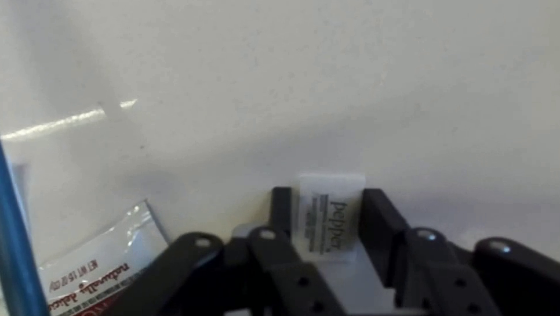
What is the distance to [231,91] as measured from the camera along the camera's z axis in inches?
5.97

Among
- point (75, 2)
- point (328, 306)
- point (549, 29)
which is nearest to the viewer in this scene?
point (328, 306)

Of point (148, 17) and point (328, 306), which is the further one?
point (148, 17)

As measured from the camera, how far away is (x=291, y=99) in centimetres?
15.5

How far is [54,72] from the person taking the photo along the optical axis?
143 mm

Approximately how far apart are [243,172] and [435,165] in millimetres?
74

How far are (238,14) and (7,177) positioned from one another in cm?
8.7

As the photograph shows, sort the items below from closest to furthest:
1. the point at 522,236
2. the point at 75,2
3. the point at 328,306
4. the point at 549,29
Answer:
the point at 328,306
the point at 75,2
the point at 549,29
the point at 522,236

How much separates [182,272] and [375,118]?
93 millimetres

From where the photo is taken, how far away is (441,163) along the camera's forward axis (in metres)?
0.170

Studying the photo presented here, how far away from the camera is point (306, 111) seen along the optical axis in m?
0.157

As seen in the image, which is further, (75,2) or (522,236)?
(522,236)

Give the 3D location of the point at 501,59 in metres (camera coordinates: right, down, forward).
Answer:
(0.078, -0.035, 0.160)

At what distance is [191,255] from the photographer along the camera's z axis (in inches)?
4.39

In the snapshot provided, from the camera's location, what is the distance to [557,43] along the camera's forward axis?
0.160 m

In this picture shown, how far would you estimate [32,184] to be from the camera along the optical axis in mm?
153

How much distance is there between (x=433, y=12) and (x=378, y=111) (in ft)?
0.122

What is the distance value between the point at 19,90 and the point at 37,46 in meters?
0.017

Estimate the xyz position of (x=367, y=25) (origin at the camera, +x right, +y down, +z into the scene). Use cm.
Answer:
(3.0, -4.5, 15.0)

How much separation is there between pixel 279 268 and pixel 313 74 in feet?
0.252

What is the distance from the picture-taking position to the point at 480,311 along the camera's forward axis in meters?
0.090

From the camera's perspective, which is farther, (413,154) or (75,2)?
(413,154)

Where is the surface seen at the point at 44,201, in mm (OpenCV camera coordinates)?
(-90, 16, 156)
